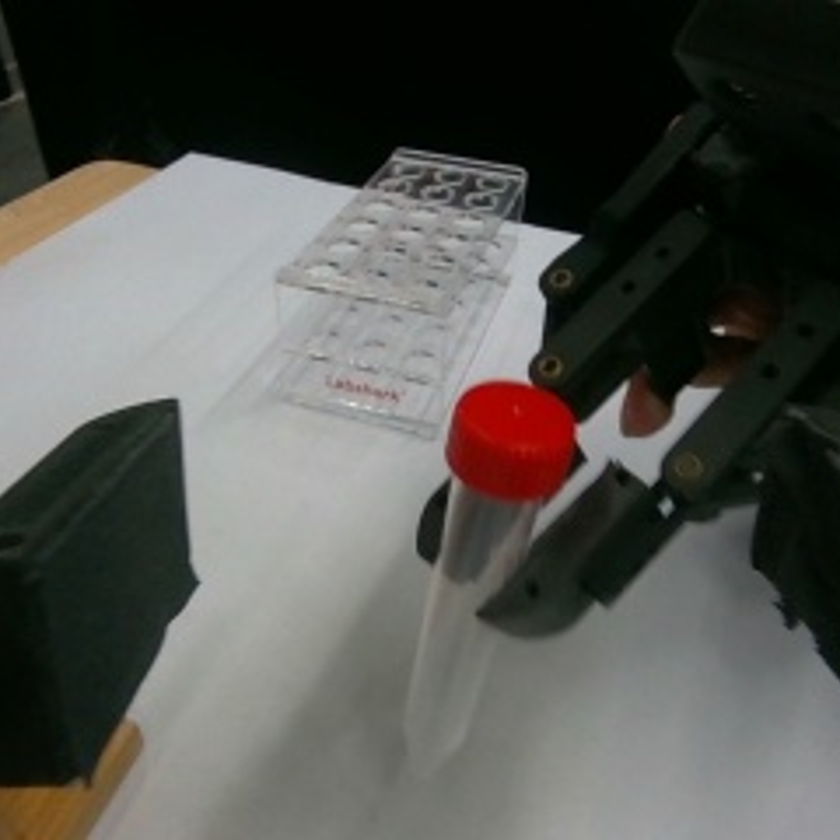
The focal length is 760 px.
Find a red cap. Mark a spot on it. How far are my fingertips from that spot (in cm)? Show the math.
Where the fingertips would meet: at (467, 471), depth ≈ 11.4 cm
Red cap: at (512, 428), depth ≈ 12.4 cm
Ahead = object depth - fingertip depth = 12.4 - 11.4 = 1.0 cm
Right of the fingertips ≈ 0.8 cm
Down from the fingertips ≈ -0.6 cm
Total distance = √(ahead² + right² + down²) = √(1.0² + 0.8² + (-0.6)²) = 1.4 cm
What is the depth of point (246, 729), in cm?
25.1
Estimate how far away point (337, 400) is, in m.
0.38
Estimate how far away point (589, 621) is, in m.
0.29
